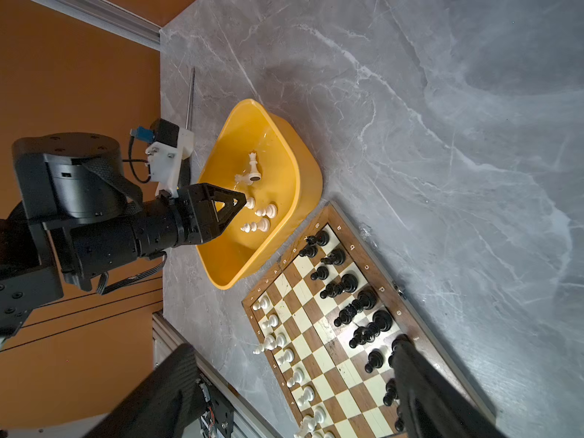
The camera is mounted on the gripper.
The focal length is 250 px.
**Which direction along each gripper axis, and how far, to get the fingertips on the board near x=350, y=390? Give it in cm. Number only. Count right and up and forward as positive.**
(6.9, -21.8, 11.1)

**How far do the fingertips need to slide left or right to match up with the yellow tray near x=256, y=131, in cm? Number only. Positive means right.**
-5.1

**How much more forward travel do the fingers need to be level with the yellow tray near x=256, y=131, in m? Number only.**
0.317

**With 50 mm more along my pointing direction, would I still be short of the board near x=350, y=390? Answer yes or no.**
yes

